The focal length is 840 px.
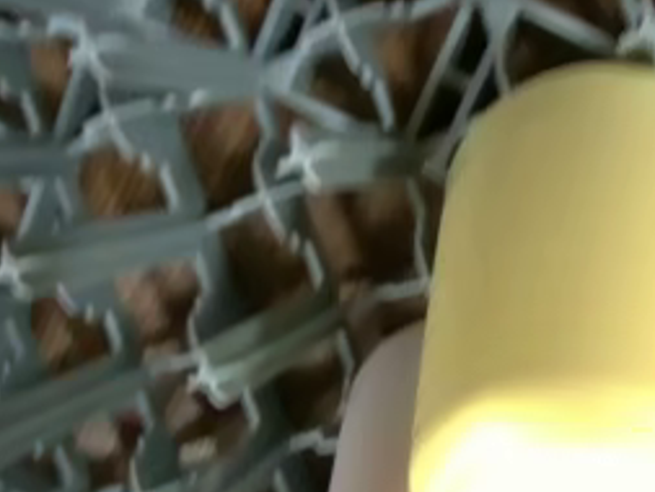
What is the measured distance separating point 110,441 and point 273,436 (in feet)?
0.218

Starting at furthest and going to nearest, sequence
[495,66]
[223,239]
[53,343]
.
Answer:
[53,343], [223,239], [495,66]

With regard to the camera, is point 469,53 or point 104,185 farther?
point 104,185

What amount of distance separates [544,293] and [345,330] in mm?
129

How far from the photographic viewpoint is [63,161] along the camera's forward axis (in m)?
0.287

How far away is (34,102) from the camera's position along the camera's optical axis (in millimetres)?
289

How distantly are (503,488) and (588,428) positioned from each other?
1.9cm

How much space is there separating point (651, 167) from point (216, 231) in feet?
0.533

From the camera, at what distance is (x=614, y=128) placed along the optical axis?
0.158 meters

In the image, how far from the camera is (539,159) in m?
0.161

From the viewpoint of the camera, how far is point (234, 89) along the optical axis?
248 mm

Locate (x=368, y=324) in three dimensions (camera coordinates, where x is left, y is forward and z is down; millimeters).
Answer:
(-14, 268, 25)

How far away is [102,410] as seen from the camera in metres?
0.270

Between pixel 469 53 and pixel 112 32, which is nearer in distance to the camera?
pixel 469 53

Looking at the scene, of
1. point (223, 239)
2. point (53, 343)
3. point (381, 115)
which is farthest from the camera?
point (53, 343)

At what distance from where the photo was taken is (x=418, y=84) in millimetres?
251

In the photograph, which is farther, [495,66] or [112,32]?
[112,32]

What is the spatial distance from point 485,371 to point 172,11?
177 millimetres

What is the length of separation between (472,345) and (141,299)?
17.8cm

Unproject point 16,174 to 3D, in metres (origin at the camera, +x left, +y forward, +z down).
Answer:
(0.091, 0.272, -0.021)

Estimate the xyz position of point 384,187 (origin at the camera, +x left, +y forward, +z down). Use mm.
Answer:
(-19, 265, -18)

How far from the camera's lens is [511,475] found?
0.138 metres

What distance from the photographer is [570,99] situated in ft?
0.543
